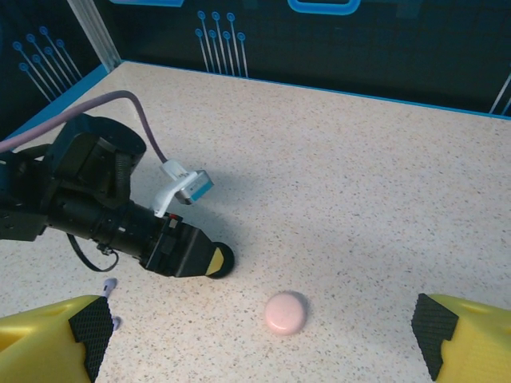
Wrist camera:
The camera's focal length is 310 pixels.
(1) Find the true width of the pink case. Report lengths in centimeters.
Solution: 5.0 cm
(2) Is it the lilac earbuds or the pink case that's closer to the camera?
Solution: the pink case
